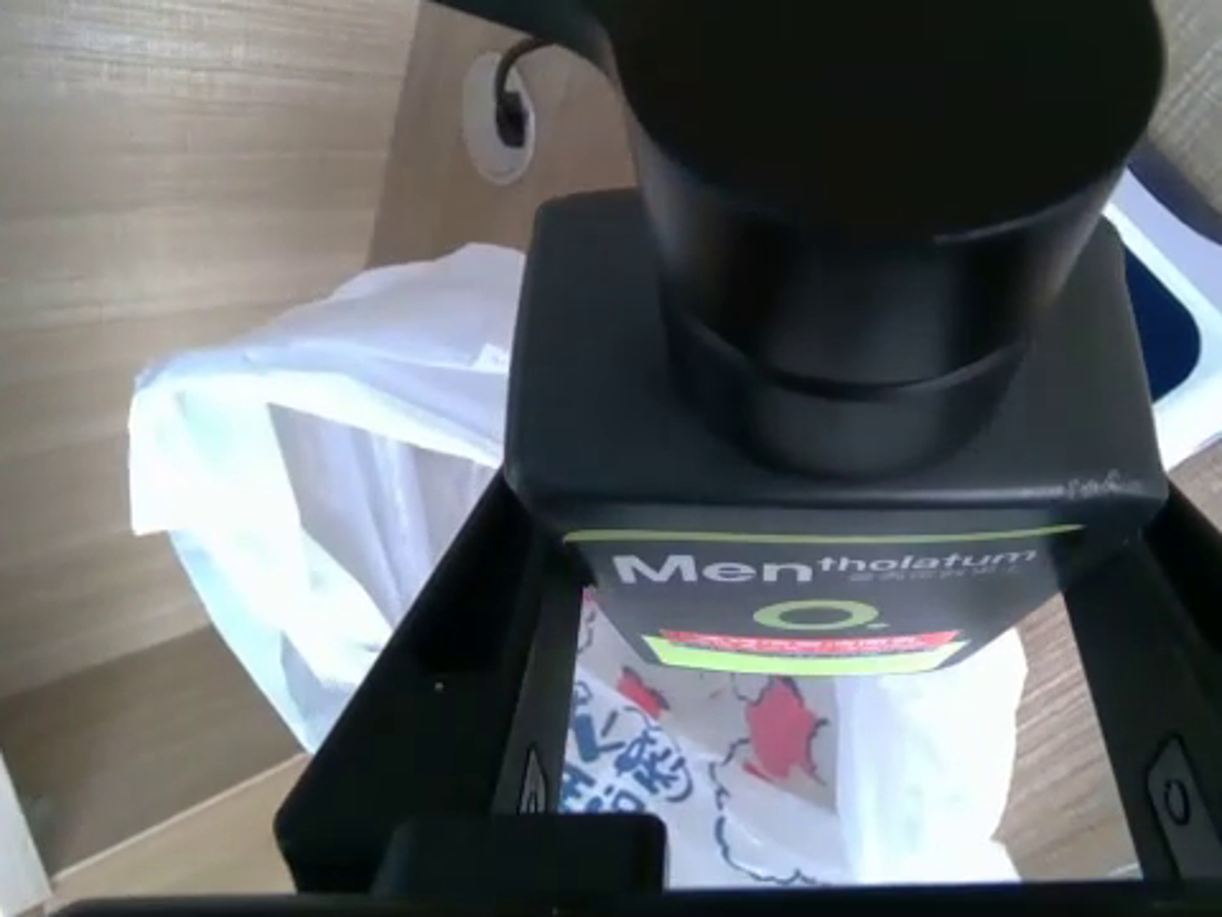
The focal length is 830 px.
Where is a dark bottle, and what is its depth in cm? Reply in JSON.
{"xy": [833, 454], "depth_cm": 7.2}
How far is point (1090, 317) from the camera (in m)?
0.083
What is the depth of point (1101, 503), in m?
0.079
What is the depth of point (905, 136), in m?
0.048
